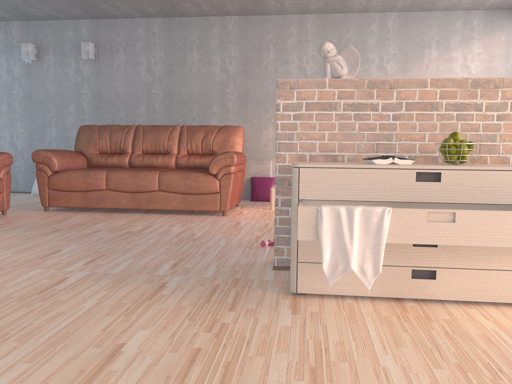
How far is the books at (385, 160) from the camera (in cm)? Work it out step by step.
Endpoints: (362, 159), (414, 160)
Physical size ≈ 24.4 cm
Size in pixels = √((414 - 362)² + (160 - 159)²) = 52 px
Focal length ≈ 440 px
Distance = focal length · physical size / size in pixels = 440 · 24.4 / 52 = 206.5 cm
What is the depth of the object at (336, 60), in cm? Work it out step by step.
Endpoints: (320, 54), (359, 54)
Physical size ≈ 21.7 cm
Size in pixels = 359 - 320 = 39 px
Distance = focal length · physical size / size in pixels = 440 · 21.7 / 39 = 244.8 cm
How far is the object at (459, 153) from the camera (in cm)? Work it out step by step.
Endpoints: (436, 149), (475, 148)
Physical size ≈ 18.7 cm
Size in pixels = √((475 - 436)² + (149 - 148)²) = 39 px
Distance = focal length · physical size / size in pixels = 440 · 18.7 / 39 = 211.0 cm
